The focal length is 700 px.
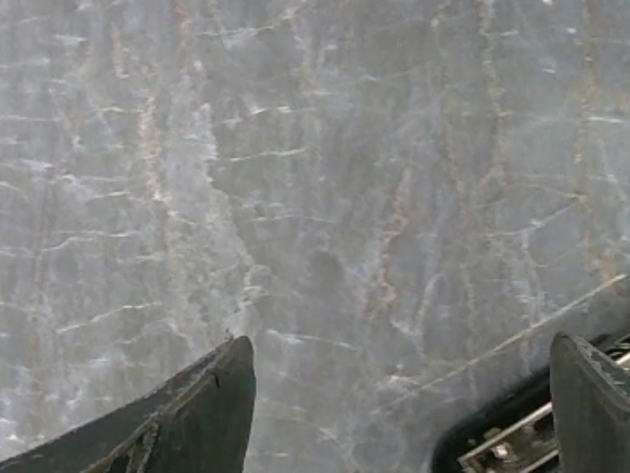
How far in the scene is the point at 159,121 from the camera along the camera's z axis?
0.848 ft

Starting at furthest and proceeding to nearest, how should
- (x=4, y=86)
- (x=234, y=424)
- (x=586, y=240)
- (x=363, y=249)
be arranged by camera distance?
(x=4, y=86), (x=363, y=249), (x=586, y=240), (x=234, y=424)

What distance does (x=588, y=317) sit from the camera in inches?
8.17

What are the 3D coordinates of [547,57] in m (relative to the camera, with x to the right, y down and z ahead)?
(0.074, -0.057, 0.217)

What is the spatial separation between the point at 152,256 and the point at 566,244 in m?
0.14

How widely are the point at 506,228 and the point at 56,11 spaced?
184 millimetres

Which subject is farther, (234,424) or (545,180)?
(545,180)

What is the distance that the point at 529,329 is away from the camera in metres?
0.21

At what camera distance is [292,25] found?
24.5 centimetres

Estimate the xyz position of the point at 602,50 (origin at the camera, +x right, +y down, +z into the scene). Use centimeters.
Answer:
(9.0, -5.9, 21.2)

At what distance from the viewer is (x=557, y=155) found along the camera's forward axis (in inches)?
8.43

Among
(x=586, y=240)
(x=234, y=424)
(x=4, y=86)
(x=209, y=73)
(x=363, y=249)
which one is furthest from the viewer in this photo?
(x=4, y=86)

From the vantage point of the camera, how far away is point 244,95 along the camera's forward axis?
24.9 centimetres

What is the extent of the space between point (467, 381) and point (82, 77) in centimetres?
17.6

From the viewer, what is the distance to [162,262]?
0.834 feet

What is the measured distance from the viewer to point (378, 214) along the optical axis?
231 mm

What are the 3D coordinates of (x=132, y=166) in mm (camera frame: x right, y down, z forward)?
(-64, -25, 261)

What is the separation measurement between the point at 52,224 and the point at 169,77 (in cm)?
6.9

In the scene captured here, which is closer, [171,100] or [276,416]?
[276,416]

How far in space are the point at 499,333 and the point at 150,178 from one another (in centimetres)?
13.3

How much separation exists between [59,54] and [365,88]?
118 millimetres

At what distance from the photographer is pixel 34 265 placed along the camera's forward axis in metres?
0.27
